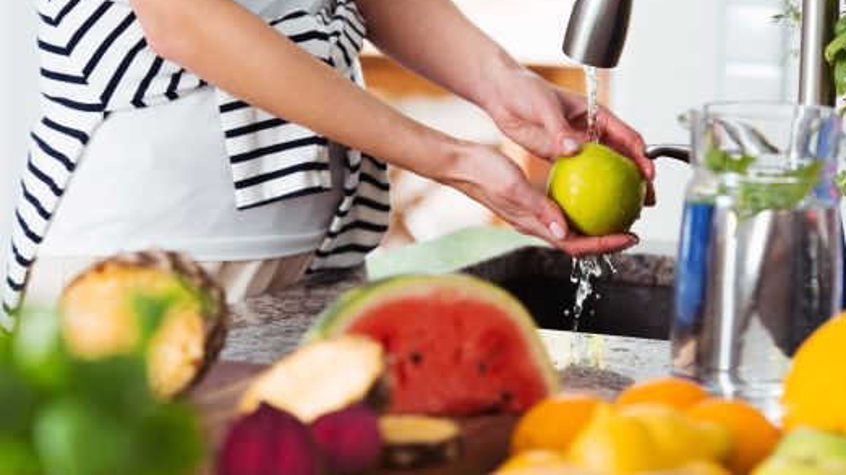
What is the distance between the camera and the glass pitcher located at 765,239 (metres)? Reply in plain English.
Relative to the camera, the glass pitcher located at 765,239 sits at a depth of 1.899 metres.
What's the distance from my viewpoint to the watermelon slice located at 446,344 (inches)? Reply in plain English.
The distance from the camera to the watermelon slice located at 446,344 is 65.9 inches.
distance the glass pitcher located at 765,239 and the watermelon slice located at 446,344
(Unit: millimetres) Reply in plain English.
The segment joining the glass pitcher located at 765,239 and the watermelon slice located at 446,344 has a length of 349 millimetres.
